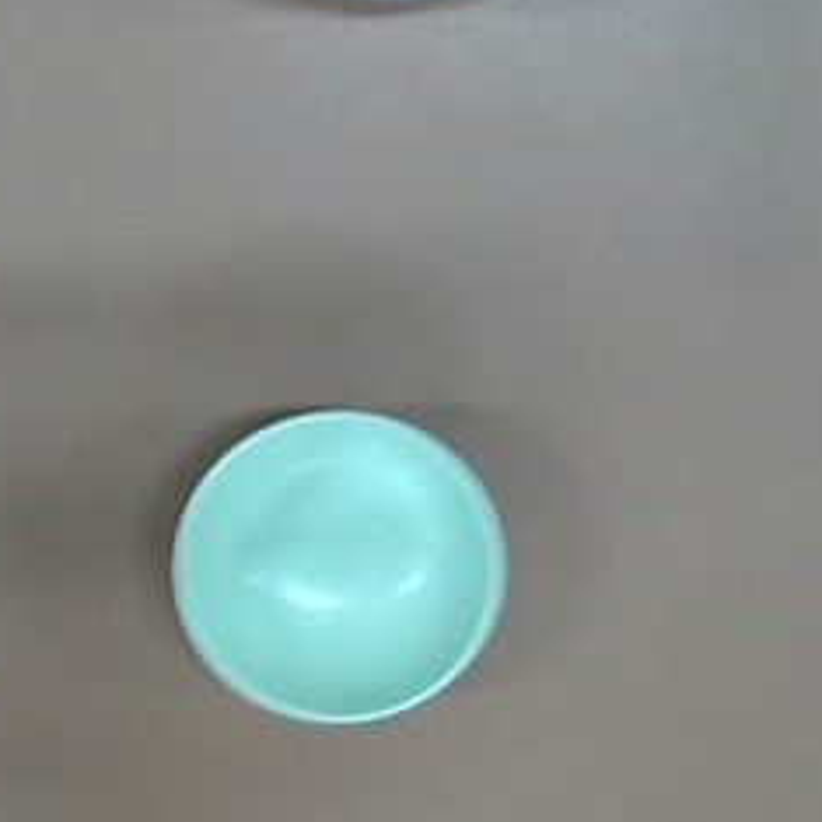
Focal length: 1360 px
Q1. Find the true width of the green bowl at (x=337, y=550).
A1. 140 mm.

